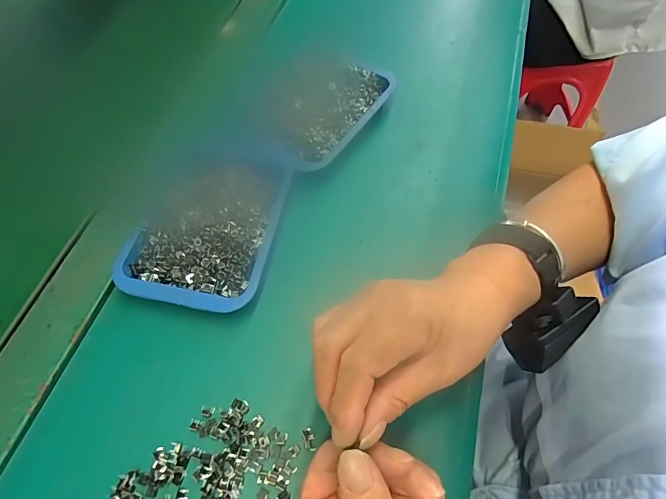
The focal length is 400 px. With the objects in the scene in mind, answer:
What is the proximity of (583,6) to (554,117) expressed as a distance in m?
0.604

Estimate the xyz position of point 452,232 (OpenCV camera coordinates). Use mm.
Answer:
(106, -15, 354)

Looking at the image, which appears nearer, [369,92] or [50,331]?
[50,331]

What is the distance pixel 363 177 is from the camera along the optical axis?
0.374 m

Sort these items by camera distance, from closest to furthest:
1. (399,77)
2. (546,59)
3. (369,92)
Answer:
(369,92)
(399,77)
(546,59)

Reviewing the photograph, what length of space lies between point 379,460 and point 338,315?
0.074 metres

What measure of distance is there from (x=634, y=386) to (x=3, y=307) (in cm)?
50.0

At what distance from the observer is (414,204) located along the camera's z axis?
0.371m

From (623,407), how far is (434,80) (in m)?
0.361

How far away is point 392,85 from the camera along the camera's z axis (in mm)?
404

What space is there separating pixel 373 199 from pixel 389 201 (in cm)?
1.5

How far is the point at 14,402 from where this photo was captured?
0.937ft

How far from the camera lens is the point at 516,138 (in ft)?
3.369

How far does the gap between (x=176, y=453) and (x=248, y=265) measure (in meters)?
0.141

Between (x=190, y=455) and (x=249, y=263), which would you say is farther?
(x=249, y=263)

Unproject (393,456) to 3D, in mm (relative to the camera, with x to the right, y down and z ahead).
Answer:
(30, 104, 200)

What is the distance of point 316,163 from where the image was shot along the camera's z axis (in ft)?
1.207

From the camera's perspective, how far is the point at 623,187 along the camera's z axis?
27.6cm

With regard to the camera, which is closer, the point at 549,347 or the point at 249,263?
the point at 549,347

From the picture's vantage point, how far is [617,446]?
21.9 cm

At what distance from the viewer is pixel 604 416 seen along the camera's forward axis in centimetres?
23.2

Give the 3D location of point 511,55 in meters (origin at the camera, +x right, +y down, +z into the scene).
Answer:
(0.211, -0.229, 0.472)

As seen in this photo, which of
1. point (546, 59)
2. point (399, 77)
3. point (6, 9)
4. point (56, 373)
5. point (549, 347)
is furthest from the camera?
point (546, 59)
